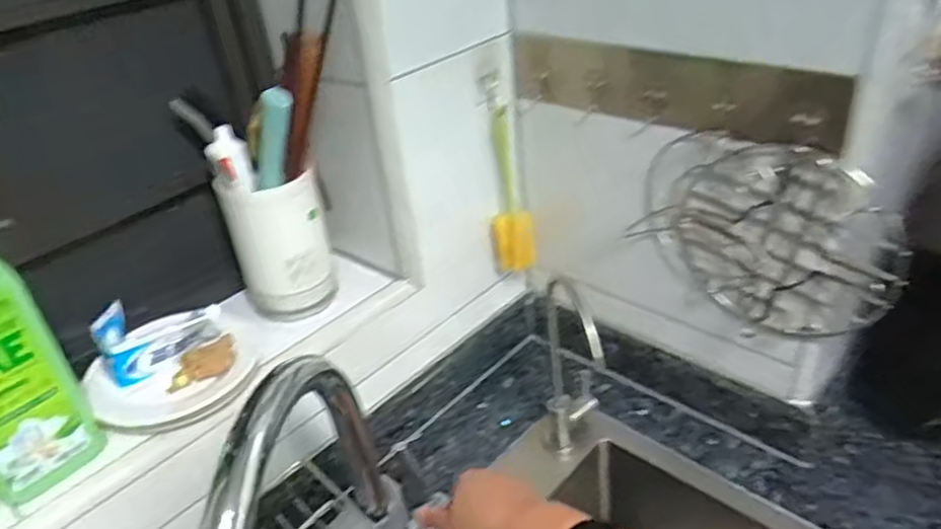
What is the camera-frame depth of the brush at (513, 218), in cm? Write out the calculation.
Opposite edges: (495, 107), (519, 271)
Real size across the view ≈ 19.7 cm
Size in pixels = √((519 - 495)² + (271 - 107)²) = 166 px
Focal length ≈ 680 px
Depth = focal length · real size / size in pixels = 680 · 19.7 / 166 = 80.7 cm
